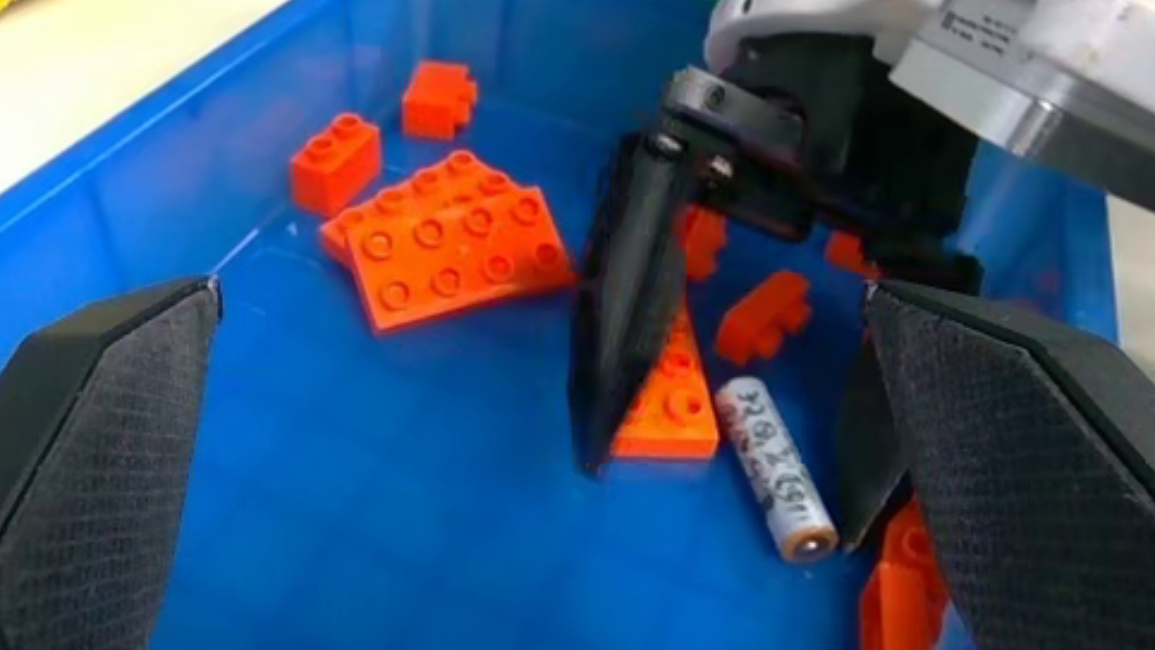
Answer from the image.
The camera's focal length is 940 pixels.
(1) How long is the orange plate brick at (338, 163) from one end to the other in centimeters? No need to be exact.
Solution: 3 centimeters
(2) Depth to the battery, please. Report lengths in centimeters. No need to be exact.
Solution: 21 centimeters
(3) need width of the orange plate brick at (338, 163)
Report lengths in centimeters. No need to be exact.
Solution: 2 centimeters
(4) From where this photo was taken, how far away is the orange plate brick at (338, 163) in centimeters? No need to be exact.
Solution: 29 centimeters
